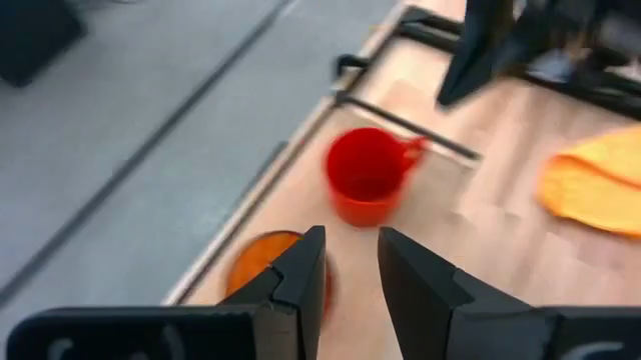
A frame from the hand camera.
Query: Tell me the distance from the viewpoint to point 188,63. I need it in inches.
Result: 75.8
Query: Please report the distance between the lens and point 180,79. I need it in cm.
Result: 187.6
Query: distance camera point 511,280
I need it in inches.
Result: 19.0
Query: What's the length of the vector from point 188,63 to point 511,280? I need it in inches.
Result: 78.8
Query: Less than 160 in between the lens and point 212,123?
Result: yes
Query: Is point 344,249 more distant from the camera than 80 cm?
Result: no
